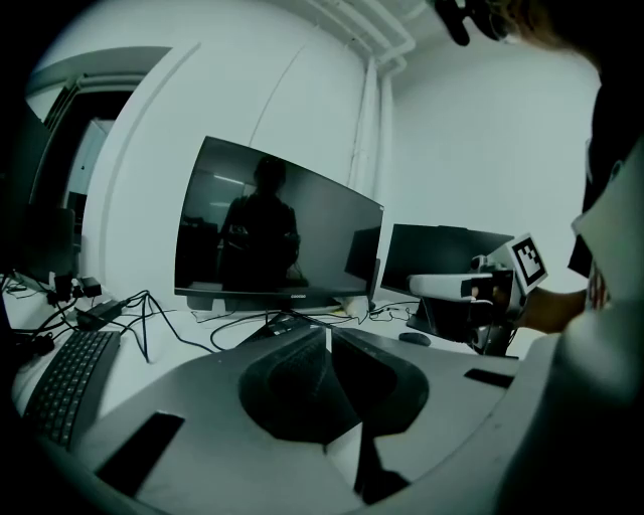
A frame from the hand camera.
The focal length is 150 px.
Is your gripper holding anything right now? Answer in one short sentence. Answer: No, my gripper doesn't appear to be holding anything.
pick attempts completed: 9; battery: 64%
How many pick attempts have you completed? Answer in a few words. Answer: 9 pick attempts
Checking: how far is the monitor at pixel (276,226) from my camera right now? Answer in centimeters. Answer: 36.4
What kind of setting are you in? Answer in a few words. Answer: An office or lab workspace
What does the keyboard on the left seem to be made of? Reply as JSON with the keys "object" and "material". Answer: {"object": "keyboard", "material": "plastic"}
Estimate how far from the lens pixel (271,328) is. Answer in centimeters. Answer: 36.0
